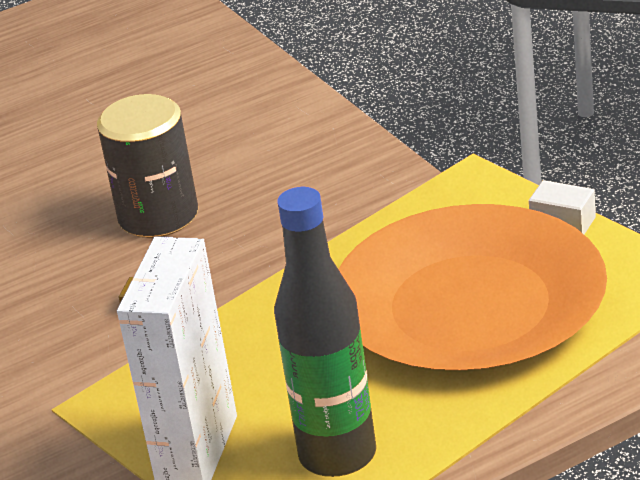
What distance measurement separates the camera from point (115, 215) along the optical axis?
1.80 meters

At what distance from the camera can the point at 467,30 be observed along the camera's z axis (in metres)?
3.79

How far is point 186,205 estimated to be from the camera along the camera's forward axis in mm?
1758

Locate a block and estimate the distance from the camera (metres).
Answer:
(565, 203), 1.672 metres

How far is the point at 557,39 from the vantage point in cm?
371.9

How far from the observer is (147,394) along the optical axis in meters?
1.43

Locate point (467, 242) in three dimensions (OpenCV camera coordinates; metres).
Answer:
(0.126, 0.002, 1.681)

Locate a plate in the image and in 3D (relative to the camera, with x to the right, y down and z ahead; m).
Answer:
(473, 286), at (0.127, 0.039, 1.637)

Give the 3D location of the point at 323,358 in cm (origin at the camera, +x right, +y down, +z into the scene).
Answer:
(0.2, 8.4, 140.7)

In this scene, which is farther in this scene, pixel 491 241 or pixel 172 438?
pixel 491 241

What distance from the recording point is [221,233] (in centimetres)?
175.7

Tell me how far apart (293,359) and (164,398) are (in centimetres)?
9.8

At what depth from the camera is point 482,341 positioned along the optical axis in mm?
1576

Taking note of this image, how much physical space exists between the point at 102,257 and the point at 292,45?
6.936 ft

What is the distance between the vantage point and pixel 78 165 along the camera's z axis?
1.88m

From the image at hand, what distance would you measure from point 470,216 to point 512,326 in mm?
141

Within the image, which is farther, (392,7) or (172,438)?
(392,7)

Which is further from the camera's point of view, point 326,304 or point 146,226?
point 146,226

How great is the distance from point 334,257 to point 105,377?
0.23 metres
